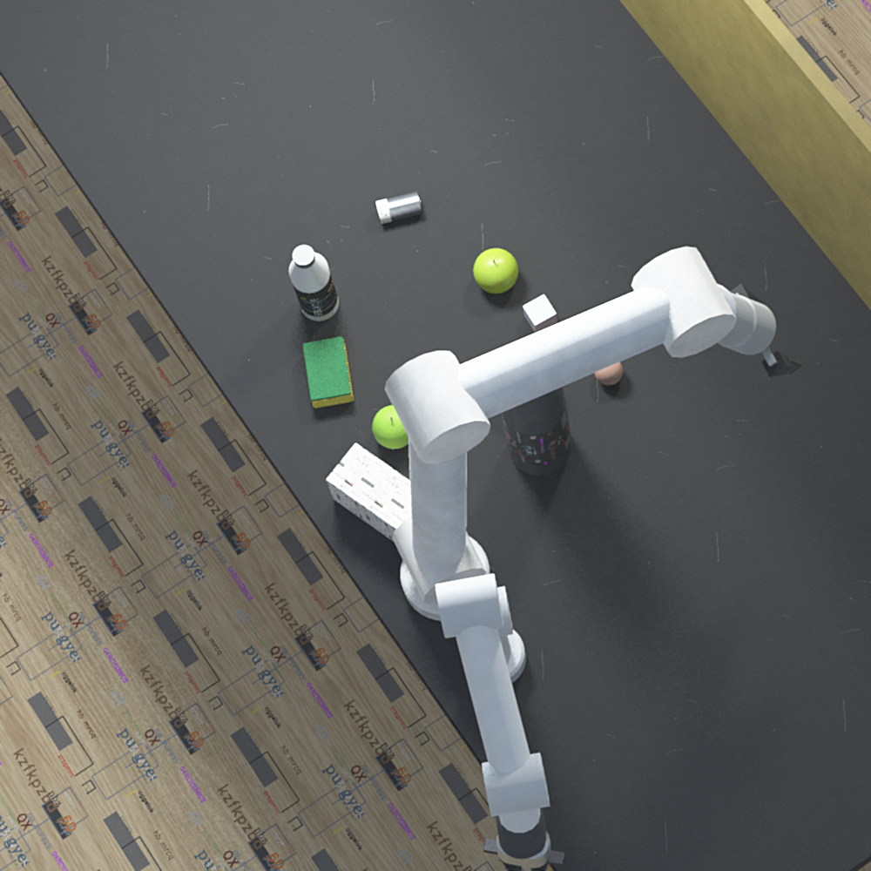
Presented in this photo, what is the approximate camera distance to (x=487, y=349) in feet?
13.532

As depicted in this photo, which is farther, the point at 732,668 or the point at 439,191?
the point at 439,191

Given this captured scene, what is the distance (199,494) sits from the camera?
499.9cm

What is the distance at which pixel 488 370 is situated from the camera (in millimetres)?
3457

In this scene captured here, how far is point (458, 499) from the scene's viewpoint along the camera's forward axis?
3668 millimetres

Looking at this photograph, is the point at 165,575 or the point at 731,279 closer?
the point at 731,279

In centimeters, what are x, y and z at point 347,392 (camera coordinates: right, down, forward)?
(-12.3, -6.0, 408.8)

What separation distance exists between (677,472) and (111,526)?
131.6 centimetres

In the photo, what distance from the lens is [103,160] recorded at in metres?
4.296

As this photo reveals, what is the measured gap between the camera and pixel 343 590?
4.909 m

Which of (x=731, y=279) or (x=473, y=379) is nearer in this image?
(x=473, y=379)

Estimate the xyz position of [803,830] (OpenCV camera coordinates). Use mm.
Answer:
(483, 519, 3832)

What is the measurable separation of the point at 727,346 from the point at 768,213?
54.7cm

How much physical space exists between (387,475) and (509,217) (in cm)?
45.7

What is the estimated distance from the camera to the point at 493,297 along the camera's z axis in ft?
13.625

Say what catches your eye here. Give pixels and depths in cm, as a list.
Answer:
- sponge [327,372]: 410.2 cm
- block [540,313]: 409.9 cm

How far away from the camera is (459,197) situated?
165.96 inches

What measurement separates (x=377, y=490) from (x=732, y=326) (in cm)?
64.6
